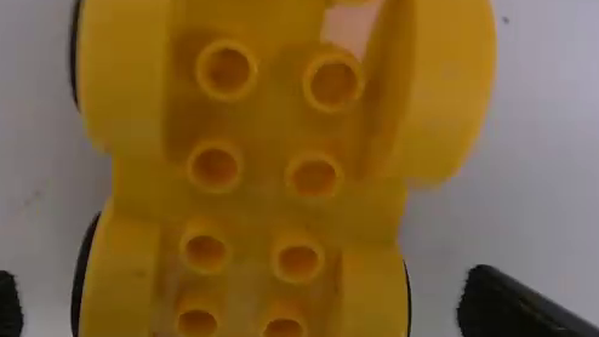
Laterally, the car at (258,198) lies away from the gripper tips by 0.003 m to the right.
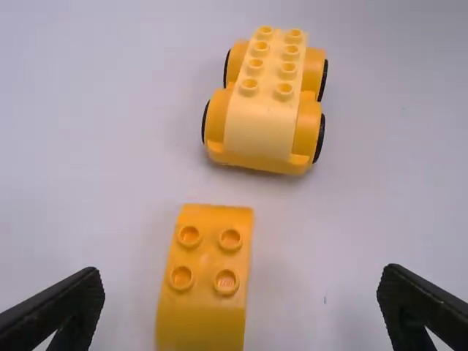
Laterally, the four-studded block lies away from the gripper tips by 0.012 m to the left.
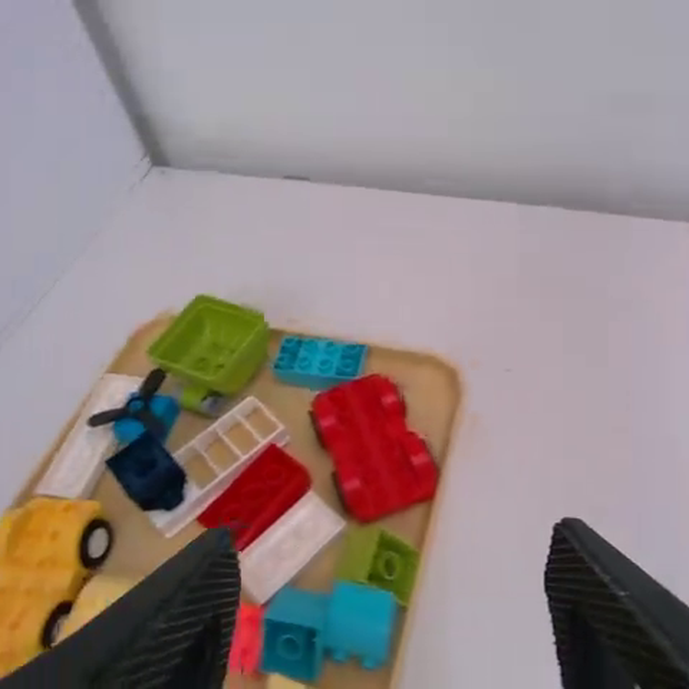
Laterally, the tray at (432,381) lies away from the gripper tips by 0.029 m to the right.
